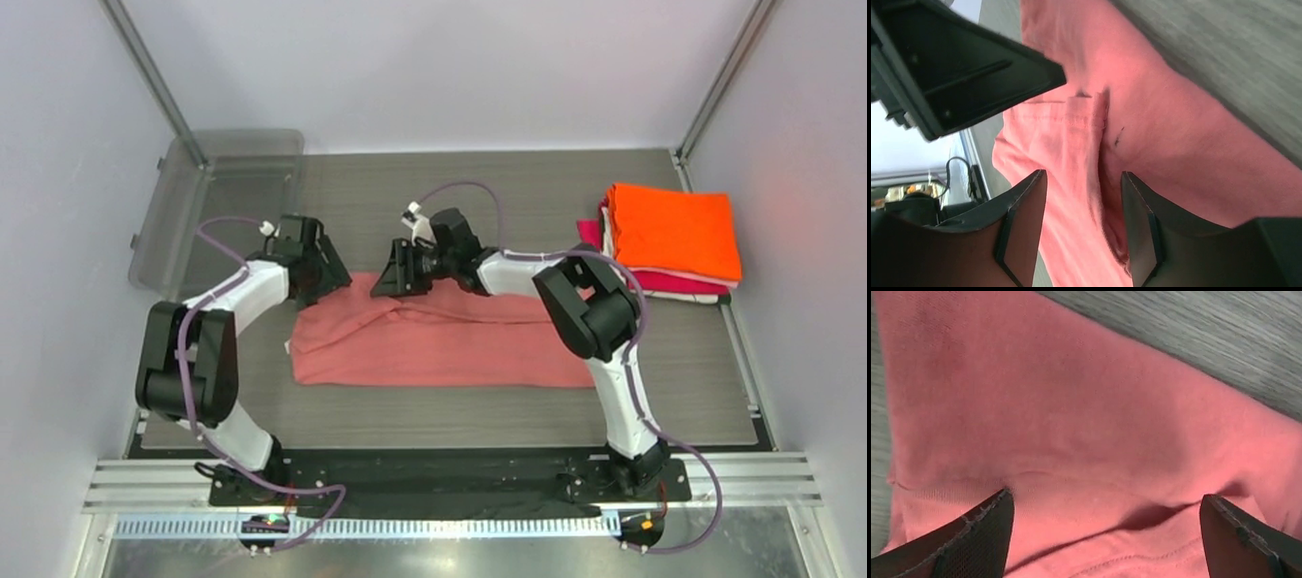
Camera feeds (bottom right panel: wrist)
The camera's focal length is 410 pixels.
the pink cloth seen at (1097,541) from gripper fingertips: 3.6 centimetres
